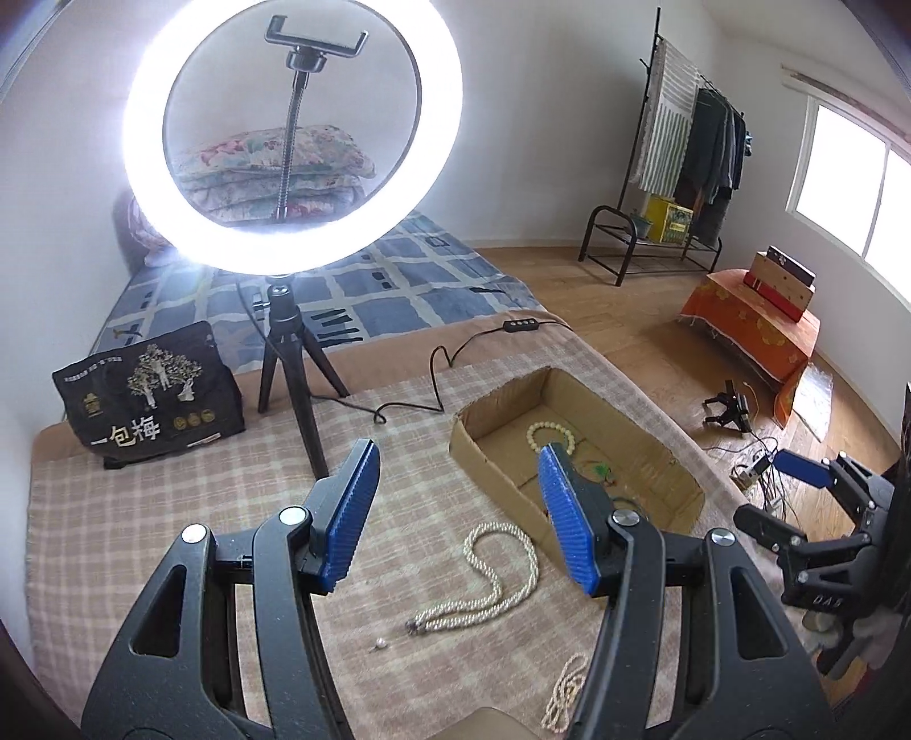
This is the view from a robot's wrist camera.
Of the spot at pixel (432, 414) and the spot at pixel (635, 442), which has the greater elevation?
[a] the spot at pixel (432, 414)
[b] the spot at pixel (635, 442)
b

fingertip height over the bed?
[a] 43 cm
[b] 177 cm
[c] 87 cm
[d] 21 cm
d

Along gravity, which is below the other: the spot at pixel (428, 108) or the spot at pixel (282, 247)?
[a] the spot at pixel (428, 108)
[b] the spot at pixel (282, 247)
b

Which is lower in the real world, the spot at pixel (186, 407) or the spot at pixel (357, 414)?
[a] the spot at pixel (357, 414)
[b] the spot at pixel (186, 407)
a

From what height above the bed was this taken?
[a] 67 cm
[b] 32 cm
b

